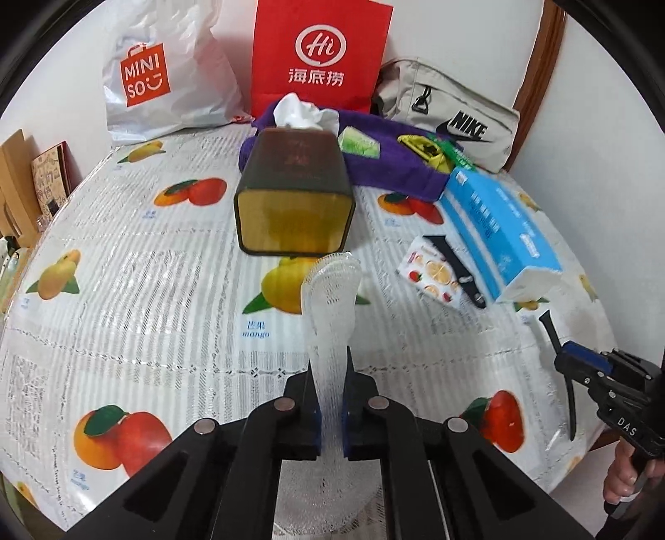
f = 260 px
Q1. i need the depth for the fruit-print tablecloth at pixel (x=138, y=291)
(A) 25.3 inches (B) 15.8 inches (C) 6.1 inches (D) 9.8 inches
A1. C

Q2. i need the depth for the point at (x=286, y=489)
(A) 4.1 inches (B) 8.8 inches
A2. A

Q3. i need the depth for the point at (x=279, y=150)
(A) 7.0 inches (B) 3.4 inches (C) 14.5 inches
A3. A

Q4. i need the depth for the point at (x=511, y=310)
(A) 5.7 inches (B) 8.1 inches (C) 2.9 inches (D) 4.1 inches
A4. B

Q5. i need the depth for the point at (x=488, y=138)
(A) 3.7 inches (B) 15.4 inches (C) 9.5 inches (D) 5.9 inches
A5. B

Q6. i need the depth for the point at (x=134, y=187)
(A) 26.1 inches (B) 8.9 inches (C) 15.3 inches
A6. B

